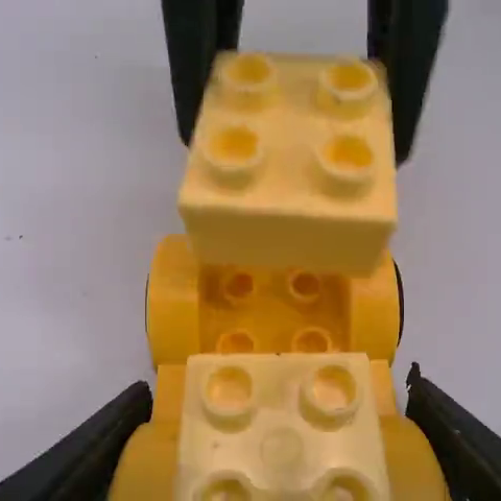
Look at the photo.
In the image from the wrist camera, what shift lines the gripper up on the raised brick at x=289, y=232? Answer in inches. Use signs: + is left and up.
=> +0.0, +1.9
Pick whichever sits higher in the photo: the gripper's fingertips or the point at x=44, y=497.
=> the gripper's fingertips
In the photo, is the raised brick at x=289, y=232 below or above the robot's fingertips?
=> above
